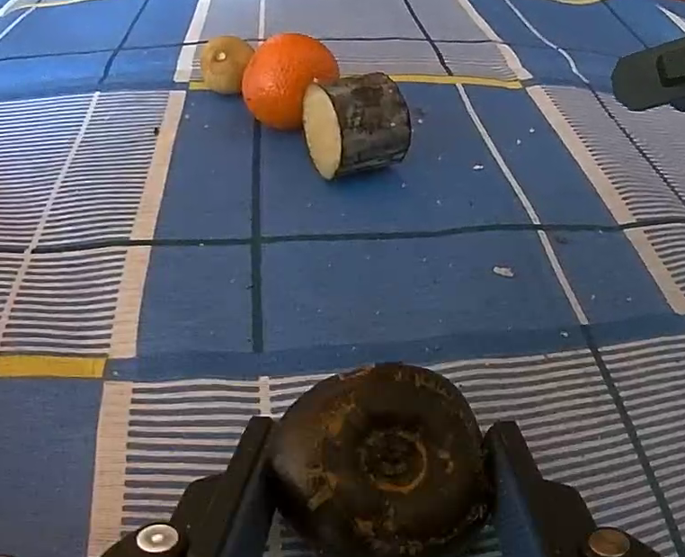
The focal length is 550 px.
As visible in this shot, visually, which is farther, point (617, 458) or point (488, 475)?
point (617, 458)

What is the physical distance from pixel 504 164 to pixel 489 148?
0.012 metres

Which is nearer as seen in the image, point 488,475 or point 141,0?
point 488,475

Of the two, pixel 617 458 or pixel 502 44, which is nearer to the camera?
pixel 617 458

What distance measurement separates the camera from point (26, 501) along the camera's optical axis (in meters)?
0.107

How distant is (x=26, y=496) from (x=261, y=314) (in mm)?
80

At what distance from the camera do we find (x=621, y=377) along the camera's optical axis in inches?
5.49

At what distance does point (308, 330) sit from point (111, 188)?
0.097 metres

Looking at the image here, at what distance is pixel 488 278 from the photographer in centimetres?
16.5

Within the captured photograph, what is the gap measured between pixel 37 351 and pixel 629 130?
0.861ft

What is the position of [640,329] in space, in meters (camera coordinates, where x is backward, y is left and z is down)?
(-0.152, -0.091, 0.016)

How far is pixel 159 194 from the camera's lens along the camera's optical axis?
0.611ft

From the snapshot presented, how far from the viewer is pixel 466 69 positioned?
26.4 cm

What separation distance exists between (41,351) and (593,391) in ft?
0.498

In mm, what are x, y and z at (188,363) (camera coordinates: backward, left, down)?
(-138, 40, 22)

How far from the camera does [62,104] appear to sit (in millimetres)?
227

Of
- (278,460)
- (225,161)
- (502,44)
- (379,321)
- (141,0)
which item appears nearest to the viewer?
(278,460)

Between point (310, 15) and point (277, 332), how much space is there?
0.232m

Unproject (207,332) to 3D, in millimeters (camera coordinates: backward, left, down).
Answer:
(-146, 37, 14)

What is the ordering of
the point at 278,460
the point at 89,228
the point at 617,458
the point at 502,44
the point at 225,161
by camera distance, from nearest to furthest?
the point at 278,460
the point at 617,458
the point at 89,228
the point at 225,161
the point at 502,44

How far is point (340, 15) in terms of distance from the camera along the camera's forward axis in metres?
0.305

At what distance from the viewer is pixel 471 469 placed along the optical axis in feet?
0.327

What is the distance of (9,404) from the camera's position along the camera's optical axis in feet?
0.406
